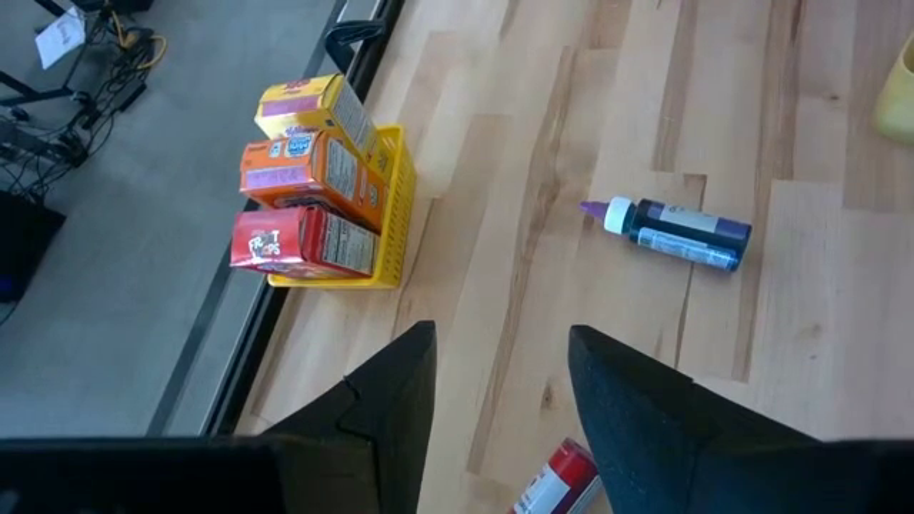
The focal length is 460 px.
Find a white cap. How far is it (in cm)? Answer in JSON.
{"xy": [620, 202], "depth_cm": 35.0}
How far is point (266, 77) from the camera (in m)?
2.07
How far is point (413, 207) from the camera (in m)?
0.45
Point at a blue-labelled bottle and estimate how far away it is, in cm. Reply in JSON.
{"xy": [677, 230], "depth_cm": 32.4}
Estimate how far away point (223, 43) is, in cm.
226.7
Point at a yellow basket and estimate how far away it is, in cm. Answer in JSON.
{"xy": [397, 209], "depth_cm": 40.8}
